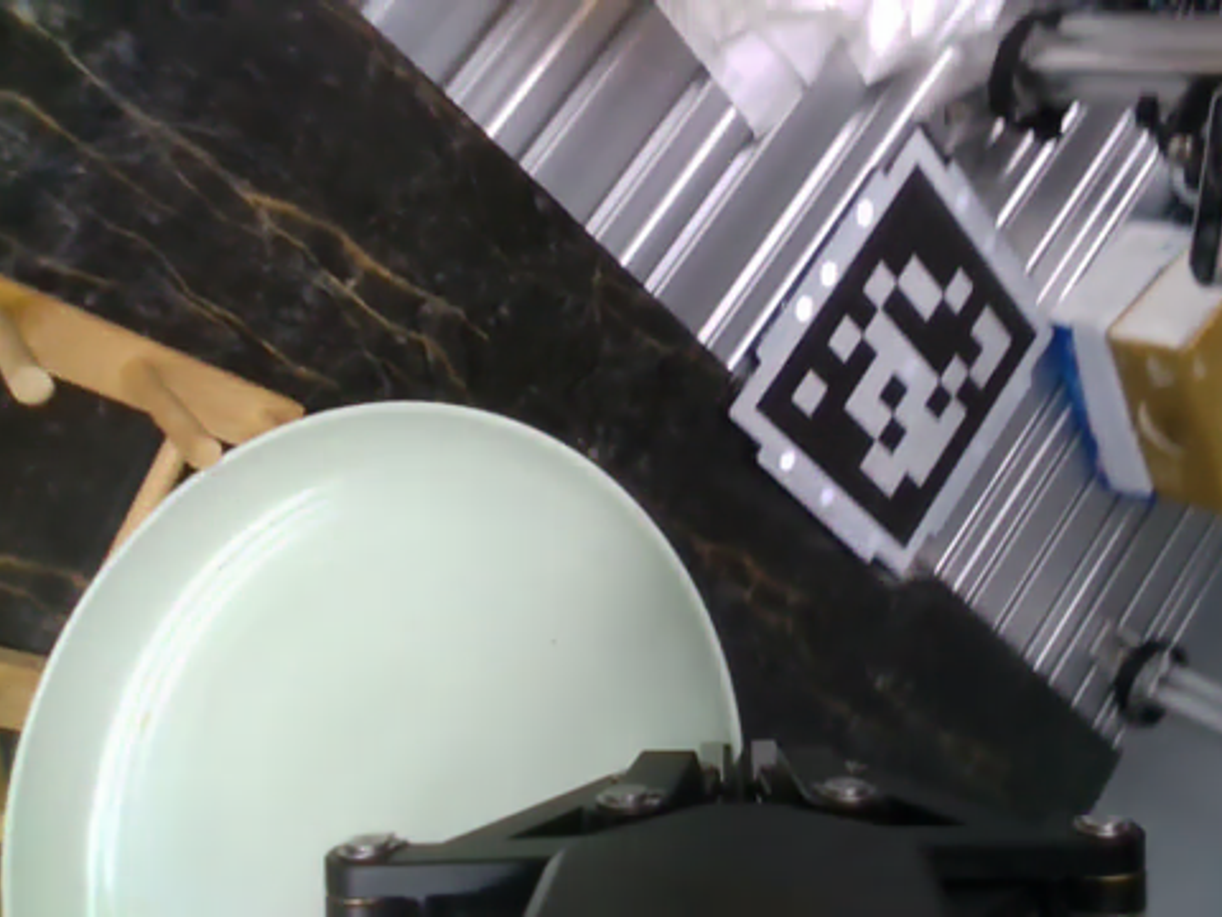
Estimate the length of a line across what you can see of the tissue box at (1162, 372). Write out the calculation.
Physical size: about 16.8 cm
Edges: (1153, 224), (1170, 498)
Size in pixels = sqrt((1170 - 1153)^2 + (498 - 224)^2) = 275 px
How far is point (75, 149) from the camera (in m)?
0.359
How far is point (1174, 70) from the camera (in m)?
0.489
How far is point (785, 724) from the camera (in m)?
0.634
